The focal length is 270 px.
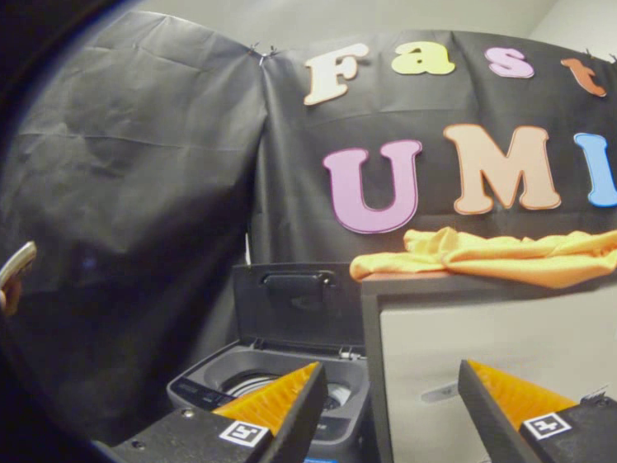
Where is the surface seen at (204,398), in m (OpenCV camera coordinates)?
(-0.213, 0.310, 0.360)

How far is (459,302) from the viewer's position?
17.6cm

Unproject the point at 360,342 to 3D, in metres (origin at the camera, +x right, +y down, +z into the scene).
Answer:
(0.096, 0.258, 0.503)

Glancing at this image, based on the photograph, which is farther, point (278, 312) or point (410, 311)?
point (278, 312)

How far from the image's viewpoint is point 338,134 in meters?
0.809

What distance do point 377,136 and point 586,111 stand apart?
74.0 cm

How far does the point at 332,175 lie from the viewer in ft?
2.693

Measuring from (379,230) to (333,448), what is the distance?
63.5 centimetres

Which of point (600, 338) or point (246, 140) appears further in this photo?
point (246, 140)

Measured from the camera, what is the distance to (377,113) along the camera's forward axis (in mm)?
754

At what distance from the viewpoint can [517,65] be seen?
0.552 meters

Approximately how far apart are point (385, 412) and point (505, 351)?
13.1 centimetres

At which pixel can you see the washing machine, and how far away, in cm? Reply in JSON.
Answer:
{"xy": [347, 379], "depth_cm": 44.8}

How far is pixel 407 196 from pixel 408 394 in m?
0.627

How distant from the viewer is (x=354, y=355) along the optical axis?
0.487 metres

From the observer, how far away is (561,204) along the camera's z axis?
50.3 centimetres

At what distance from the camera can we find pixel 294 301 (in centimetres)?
56.1
